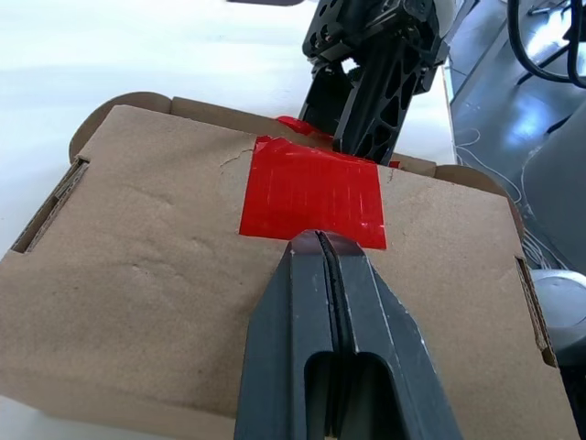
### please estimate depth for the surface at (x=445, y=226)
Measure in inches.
5.1 in, roughly.

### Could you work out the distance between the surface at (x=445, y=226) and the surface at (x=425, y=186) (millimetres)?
roughly 18 mm

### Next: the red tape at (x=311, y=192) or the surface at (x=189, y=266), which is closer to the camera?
The surface at (x=189, y=266) is nearer the lens.

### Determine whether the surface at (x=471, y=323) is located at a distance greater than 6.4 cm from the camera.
yes

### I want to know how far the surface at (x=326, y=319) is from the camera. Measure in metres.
Roughly 0.066 m.

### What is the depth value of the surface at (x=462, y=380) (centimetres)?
That's 9.5 cm.

